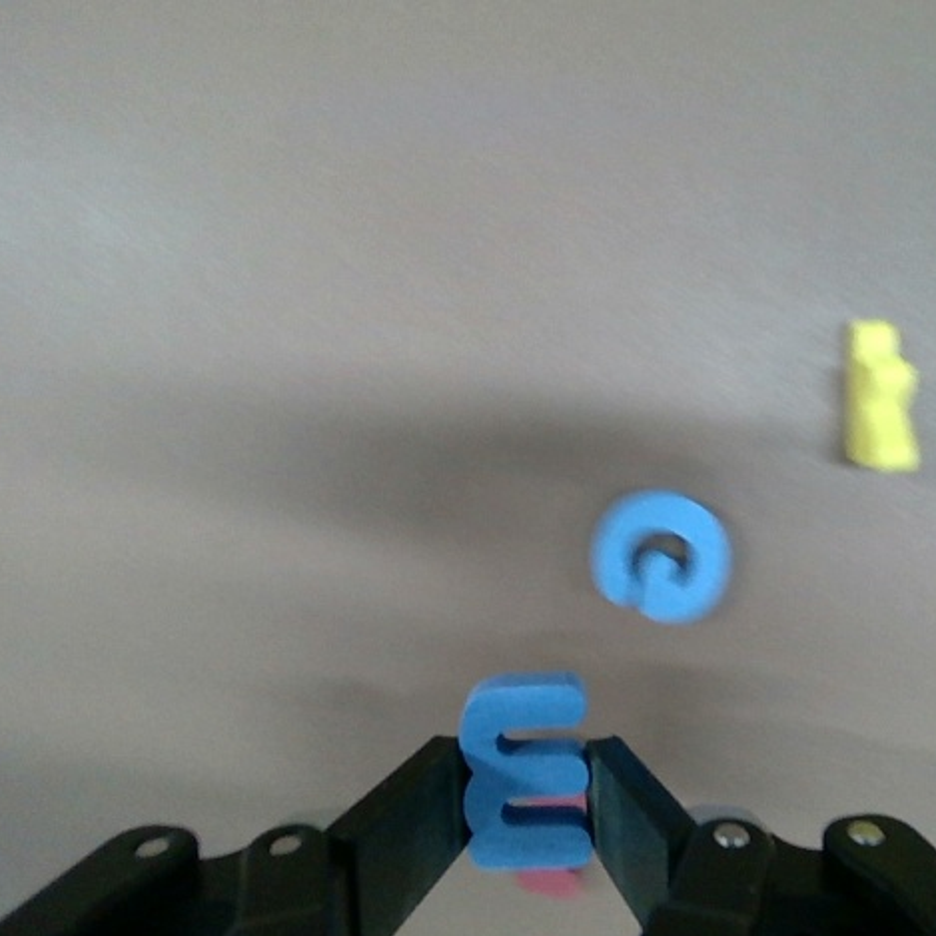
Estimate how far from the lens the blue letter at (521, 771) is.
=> 14.5 cm
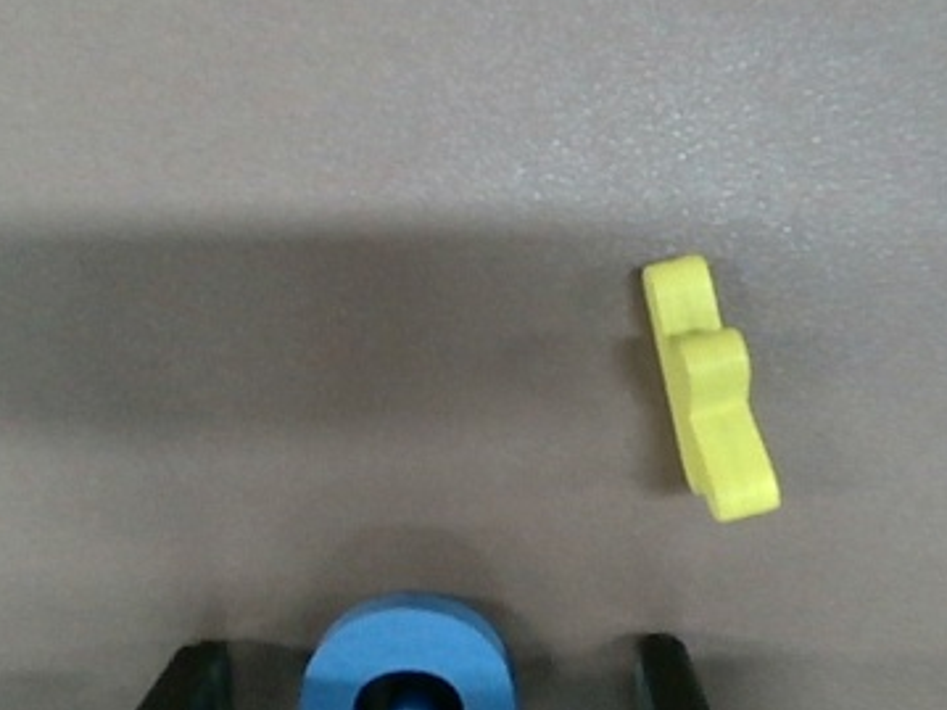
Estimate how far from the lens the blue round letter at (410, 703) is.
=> 14.5 cm
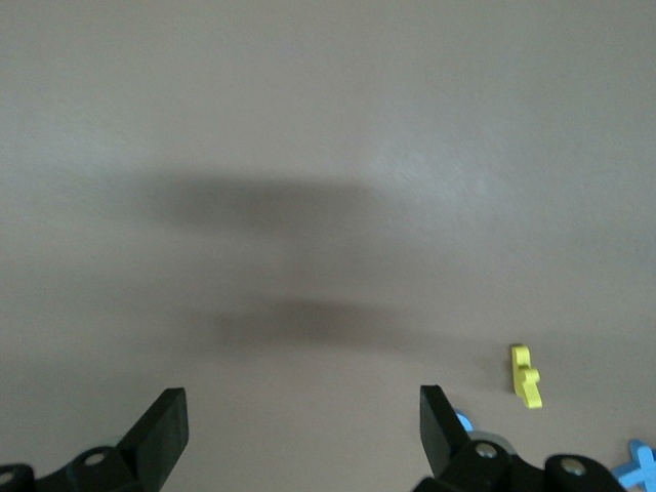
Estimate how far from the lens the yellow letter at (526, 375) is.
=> 24.6 cm
